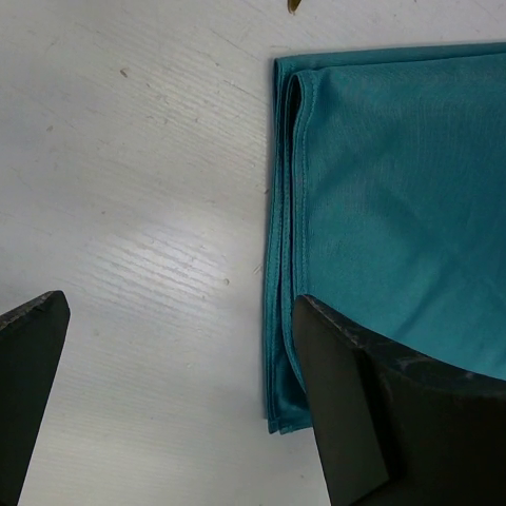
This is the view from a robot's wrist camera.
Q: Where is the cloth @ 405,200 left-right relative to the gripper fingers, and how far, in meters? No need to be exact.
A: right: 0.13 meters
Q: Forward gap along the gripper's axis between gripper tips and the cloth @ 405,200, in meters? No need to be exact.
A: 0.10 meters
